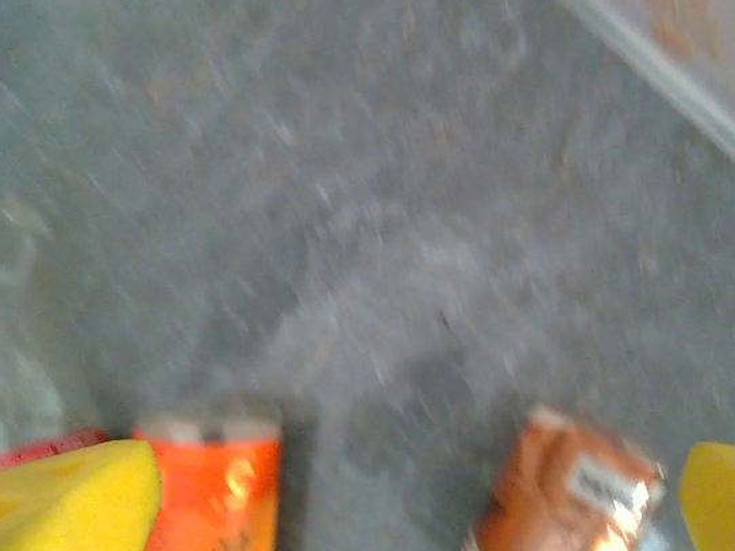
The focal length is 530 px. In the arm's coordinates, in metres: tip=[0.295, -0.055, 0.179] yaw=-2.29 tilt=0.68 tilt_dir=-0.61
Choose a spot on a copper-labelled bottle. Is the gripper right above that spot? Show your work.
Copper-labelled bottle: at (578, 489)
Spot straight below the gripper: (448, 416)
Gap right in the image: about 0.048 m
Gap up in the image: about -0.022 m
Image right, in the arm's axes = (cos(yaw), sin(yaw)) = (cos(-2.29), sin(-2.29)) = (-0.659, -0.752)
Image up, in the arm's axes = (-sin(yaw), cos(yaw)) = (0.752, -0.659)
Move = gap right * image right + gap up * image up = 0.048 * (-0.659, -0.752) + (-0.022) * (0.752, -0.659) = (-0.048, -0.022) m
Target = tip + move = (0.295, -0.055) + (-0.048, -0.022) = (0.247, -0.077) m
Length of the move = sqrt((-0.048)^2 + (-0.022)^2) = 0.053 m
Lined up (within 0.02 m)? 0.053 >= 0.02, so no
